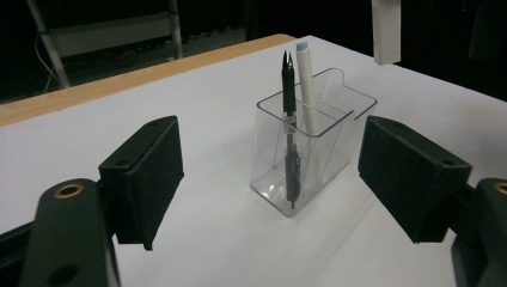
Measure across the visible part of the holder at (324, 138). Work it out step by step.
Real size ≈ 15.3 cm
Opposite edges: (250, 185), (348, 87)
Size in the image = √((348 - 250)² + (185 - 87)²) = 139 px
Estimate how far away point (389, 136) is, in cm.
9.4
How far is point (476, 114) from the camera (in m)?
0.428
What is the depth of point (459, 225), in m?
0.074
